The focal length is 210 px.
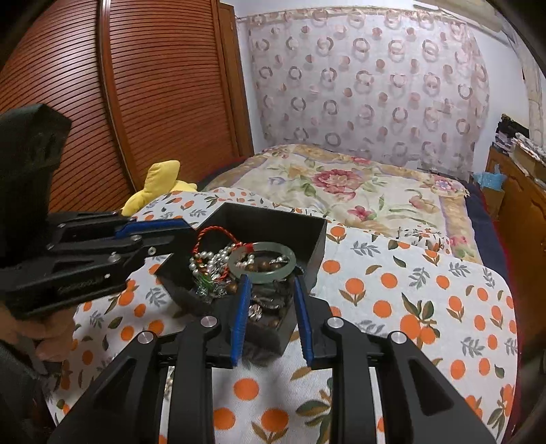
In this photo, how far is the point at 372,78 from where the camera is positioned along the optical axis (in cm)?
128.9

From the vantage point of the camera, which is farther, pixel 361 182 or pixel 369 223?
pixel 361 182

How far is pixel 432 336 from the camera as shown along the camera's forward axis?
0.458ft

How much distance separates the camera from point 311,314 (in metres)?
0.085

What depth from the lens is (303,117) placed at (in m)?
1.829

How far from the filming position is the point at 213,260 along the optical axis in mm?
228

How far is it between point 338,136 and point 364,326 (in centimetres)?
197.3

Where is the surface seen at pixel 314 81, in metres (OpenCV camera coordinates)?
(0.394, -1.369, 1.544)

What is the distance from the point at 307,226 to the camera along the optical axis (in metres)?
0.217

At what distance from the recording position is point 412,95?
119.3cm

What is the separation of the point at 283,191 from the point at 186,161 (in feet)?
1.689

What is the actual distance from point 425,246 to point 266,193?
26.72 inches

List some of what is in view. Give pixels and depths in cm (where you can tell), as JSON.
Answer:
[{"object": "bangle", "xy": [262, 263]}, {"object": "red cord", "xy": [204, 235]}, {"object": "box", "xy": [318, 239], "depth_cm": 18.5}, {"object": "brown slatted door", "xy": [153, 85], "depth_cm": 64.6}]

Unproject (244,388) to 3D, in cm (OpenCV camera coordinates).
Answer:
(-2.3, 13.0, 13.7)

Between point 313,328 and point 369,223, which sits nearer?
point 313,328

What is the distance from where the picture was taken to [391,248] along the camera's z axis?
0.782 feet

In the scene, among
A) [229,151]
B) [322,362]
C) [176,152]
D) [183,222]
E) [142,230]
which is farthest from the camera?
[229,151]

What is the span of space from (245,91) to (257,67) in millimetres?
324
